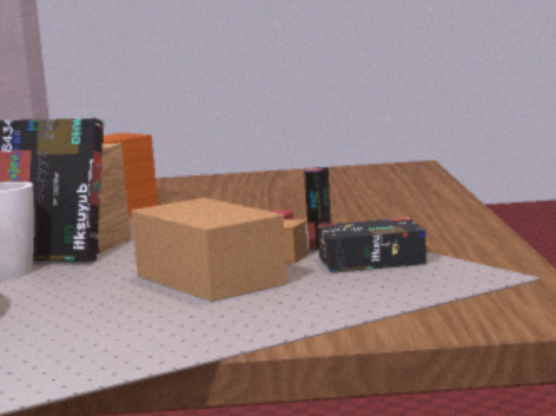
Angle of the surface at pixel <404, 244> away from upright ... 0°
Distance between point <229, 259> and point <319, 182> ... 14.9 cm
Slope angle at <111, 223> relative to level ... 90°
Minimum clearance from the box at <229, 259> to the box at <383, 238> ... 4.0 cm
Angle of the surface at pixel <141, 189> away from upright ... 0°
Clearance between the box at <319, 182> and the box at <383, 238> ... 2.8 cm
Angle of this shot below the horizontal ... 10°
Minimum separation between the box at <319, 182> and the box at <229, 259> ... 7.6 cm
